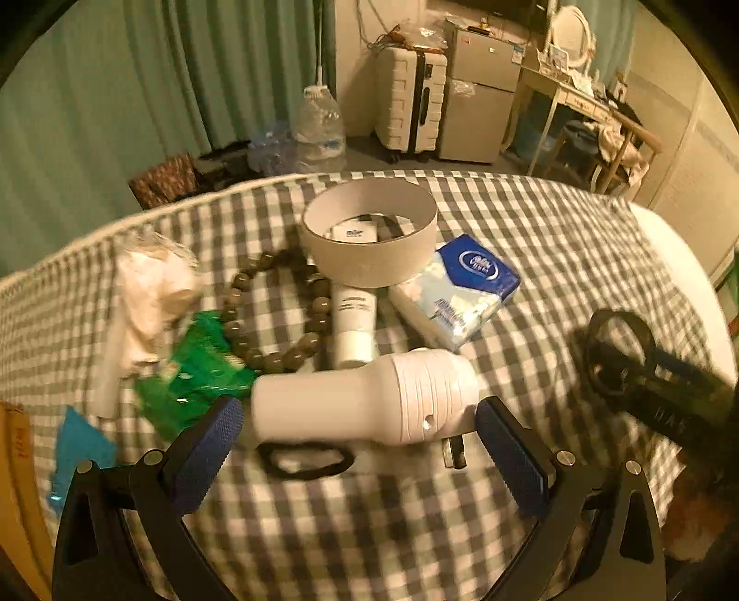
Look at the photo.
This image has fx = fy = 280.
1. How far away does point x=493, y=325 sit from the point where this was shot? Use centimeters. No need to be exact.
Around 16 cm
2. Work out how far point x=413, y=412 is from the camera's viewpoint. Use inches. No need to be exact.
Around 4 in
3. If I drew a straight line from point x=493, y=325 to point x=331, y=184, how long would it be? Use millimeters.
Around 151 mm
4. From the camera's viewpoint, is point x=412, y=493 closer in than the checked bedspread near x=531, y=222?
Yes
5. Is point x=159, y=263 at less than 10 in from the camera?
Yes
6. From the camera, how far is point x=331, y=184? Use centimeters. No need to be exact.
Around 20 cm
